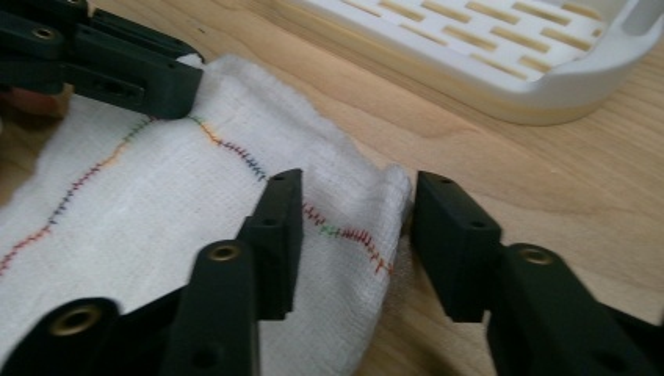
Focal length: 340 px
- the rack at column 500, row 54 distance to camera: 126 millimeters
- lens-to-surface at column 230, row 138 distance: 118 millimeters
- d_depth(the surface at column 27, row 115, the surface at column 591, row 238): 54 millimeters
